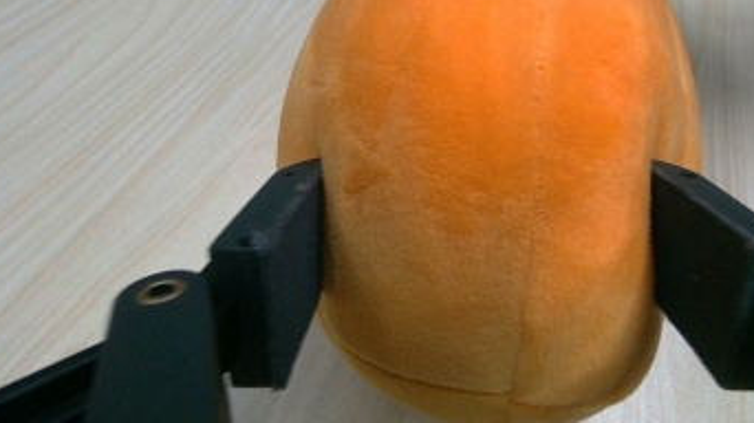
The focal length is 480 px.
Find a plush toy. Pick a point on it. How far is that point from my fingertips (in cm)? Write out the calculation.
Where the fingertips would meet: at (479, 190), depth ≈ 11.4 cm
Plush toy: at (488, 104), depth ≈ 7.5 cm
Forward = object depth − fingertip depth = 7.5 − 11.4 = -3.9 cm
Right of the fingertips ≈ -0.2 cm
Down from the fingertips ≈ -1.6 cm
Distance = √(forward² + right² + down²) = √((-3.9)² + (-0.2)² + (-1.6)²) = 4.2 cm
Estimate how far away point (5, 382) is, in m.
0.142
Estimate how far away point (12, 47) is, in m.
0.240
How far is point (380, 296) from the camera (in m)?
0.080
